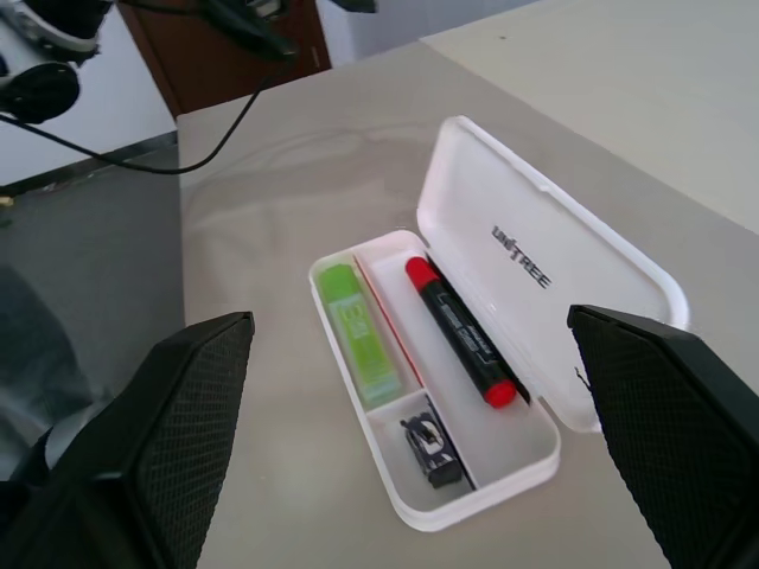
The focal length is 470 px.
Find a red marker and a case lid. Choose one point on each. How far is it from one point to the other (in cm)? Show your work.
Red marker: pixel (478, 355), depth ≈ 25.0 cm
Case lid: pixel (517, 248), depth ≈ 25.0 cm
Gap in the image plane ≈ 6.1 cm
Depth gap = 25.0 - 25.0 = 0.0 cm
Total distance = √(gap in the image plane² + depth gap²) = √(6.1² + 0.0²) = 6.1 cm
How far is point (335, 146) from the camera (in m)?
0.499
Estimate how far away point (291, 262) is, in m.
0.371
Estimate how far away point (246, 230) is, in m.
0.418
